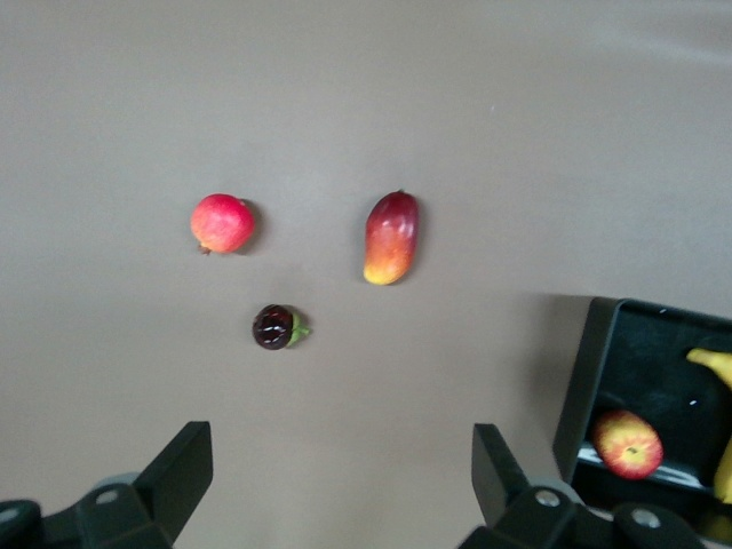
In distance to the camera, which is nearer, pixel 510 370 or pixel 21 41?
pixel 510 370

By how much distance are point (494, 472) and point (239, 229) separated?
522 mm

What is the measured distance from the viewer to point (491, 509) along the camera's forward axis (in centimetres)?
12.5

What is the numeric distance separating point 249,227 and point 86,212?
0.28 metres

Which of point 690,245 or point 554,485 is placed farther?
point 690,245

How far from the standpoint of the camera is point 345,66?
0.59 m

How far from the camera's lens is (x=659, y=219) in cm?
54.9

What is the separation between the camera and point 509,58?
55.8 centimetres

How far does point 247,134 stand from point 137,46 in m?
0.21

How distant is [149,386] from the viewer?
685mm

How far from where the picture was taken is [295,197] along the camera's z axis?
61.9 centimetres

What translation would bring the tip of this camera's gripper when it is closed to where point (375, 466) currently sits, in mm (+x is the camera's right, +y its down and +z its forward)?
(19, 207, 474)

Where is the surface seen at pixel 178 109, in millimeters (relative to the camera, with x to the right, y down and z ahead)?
(-275, -246, 635)

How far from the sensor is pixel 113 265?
26.58 inches

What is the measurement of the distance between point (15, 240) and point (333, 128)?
541 mm

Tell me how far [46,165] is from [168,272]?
25.8cm

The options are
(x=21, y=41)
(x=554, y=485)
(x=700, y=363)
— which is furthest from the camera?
(x=21, y=41)

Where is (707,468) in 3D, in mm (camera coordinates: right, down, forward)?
(437, 244, 569)

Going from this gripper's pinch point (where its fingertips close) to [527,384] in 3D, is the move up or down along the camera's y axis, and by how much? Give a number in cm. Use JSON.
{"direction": "down", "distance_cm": 7.9}

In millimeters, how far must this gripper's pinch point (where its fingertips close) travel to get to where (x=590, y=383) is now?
425

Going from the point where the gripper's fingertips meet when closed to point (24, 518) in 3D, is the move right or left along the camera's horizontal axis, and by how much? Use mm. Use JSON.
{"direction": "left", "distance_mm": 65}

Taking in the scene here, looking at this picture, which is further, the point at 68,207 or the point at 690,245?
the point at 68,207

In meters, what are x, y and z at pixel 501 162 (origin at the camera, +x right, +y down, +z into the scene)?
(0.170, -0.151, 0.572)

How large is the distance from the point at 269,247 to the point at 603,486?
53.4 cm

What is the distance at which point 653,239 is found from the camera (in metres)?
0.55

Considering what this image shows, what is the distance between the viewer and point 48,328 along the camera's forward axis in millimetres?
702

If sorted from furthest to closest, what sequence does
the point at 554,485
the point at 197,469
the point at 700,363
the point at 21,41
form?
1. the point at 21,41
2. the point at 700,363
3. the point at 197,469
4. the point at 554,485
